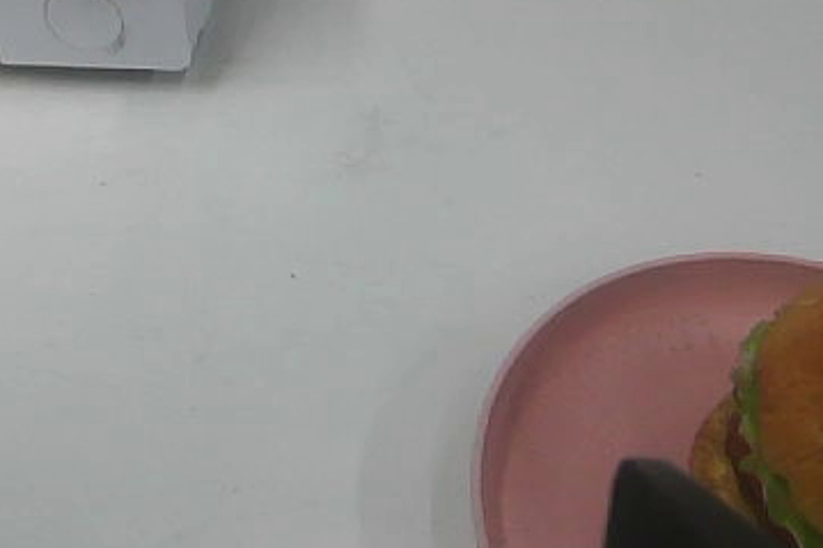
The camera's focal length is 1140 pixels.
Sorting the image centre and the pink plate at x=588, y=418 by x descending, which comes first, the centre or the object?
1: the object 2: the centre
1
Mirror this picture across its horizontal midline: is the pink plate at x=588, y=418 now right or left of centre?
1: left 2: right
2
